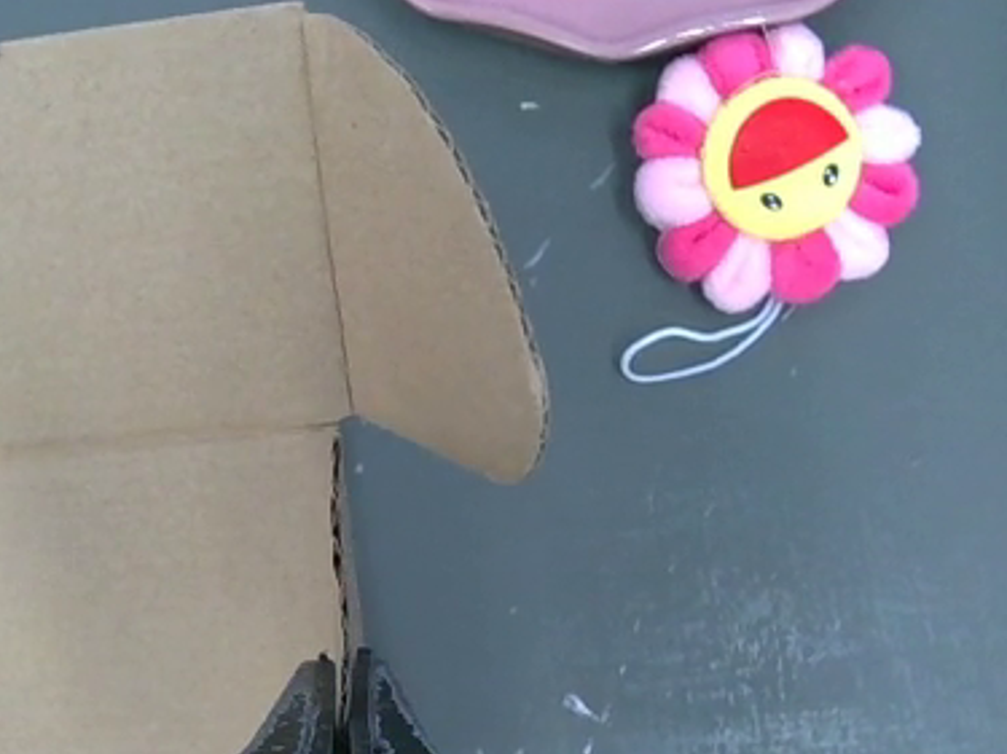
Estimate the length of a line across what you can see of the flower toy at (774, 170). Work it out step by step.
Physical size ≈ 7.4 cm
Edge pixels: (766, 330), (783, 27)
Apparent size = √((783 - 766)² + (330 - 27)²) = 303 px
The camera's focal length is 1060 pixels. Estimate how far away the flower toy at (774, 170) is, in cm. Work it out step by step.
Depth = focal length × physical size / apparent size = 1060 × 7.4 / 303 = 25.9 cm
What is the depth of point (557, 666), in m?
0.28
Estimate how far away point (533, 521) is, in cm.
28.1
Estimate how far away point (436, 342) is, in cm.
15.8
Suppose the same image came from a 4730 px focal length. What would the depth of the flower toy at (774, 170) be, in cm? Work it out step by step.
Depth = focal length × physical size / apparent size = 4730 × 7.4 / 303 = 115.5 cm
